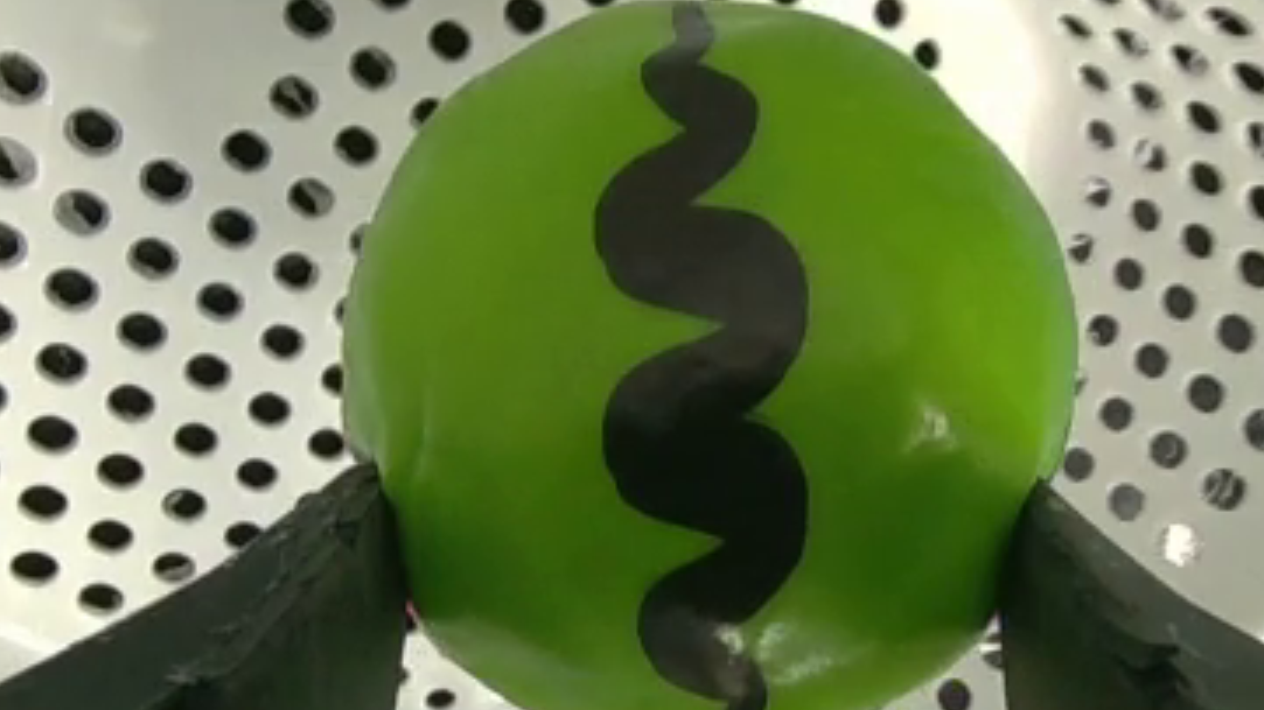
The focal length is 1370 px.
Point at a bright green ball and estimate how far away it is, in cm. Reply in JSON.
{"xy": [705, 393], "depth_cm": 12.0}
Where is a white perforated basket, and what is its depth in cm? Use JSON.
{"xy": [29, 1], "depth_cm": 18.1}
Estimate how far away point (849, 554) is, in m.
0.125
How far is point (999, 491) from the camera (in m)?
0.131
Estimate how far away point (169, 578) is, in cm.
22.5
